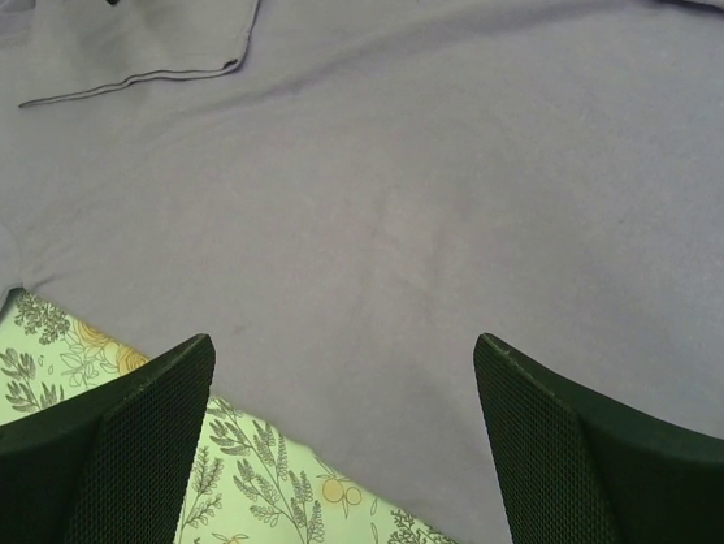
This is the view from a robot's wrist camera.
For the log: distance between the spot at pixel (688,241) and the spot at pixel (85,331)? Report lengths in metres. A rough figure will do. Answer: The distance is about 0.35 metres.
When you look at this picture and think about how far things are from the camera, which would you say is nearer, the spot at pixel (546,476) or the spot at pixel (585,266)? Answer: The closer one is the spot at pixel (546,476).
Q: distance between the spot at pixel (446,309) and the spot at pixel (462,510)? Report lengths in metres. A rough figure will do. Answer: Estimated: 0.10 metres.
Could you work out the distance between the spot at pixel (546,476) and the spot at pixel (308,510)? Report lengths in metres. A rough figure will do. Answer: I get 0.19 metres.
